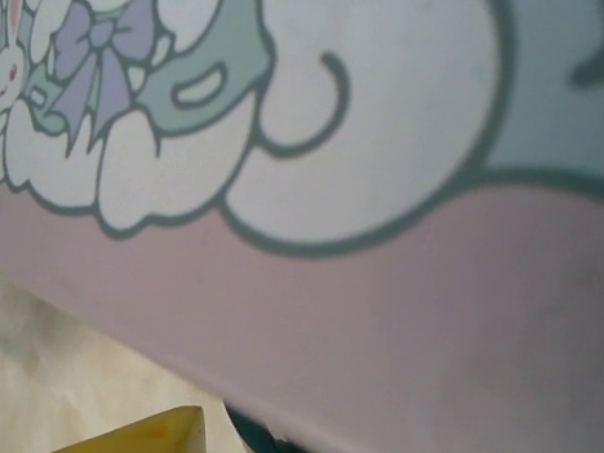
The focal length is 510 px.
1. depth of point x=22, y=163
6.1 cm
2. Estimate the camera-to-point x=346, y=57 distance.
3.5 cm
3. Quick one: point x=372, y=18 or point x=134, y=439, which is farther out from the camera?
Point x=134, y=439
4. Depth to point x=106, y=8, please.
5.4 cm
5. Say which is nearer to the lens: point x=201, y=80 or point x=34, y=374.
Point x=201, y=80
